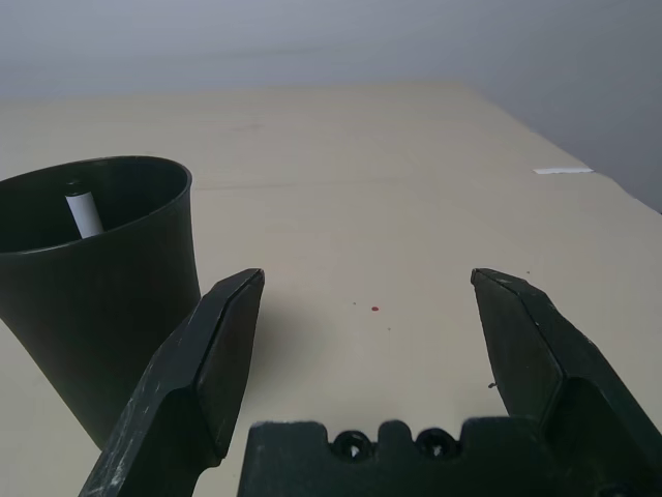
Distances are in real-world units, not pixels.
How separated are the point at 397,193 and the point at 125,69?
0.857m

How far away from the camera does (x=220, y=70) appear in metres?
0.952

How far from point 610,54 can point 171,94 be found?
1013 mm

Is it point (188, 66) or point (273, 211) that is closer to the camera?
point (273, 211)

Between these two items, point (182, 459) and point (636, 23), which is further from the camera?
point (636, 23)

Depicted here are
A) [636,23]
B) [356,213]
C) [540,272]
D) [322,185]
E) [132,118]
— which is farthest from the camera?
[636,23]

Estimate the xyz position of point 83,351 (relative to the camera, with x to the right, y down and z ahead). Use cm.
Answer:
(-8.4, 3.6, 14.0)

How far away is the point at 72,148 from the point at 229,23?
1.616 feet

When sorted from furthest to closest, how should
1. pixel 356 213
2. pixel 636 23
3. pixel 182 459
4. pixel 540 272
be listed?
1. pixel 636 23
2. pixel 356 213
3. pixel 540 272
4. pixel 182 459

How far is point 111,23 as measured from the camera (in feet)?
2.969

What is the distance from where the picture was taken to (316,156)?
505 millimetres

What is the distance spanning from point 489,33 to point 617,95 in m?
0.361

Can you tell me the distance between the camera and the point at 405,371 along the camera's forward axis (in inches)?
8.30

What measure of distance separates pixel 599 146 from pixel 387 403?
1.149 meters

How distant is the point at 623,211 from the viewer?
34.3cm

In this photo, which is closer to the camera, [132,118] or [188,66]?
[132,118]

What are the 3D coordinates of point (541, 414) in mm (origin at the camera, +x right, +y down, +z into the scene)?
(45, 35, 84)

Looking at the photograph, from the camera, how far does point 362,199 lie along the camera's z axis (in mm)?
393

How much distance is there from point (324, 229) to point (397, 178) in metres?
0.128

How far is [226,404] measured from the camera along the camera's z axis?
0.091m

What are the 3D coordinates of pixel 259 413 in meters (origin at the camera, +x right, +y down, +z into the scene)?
(-0.032, 0.080, 0.194)

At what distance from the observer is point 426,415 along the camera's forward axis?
7.38 inches

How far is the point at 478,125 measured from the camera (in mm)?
585
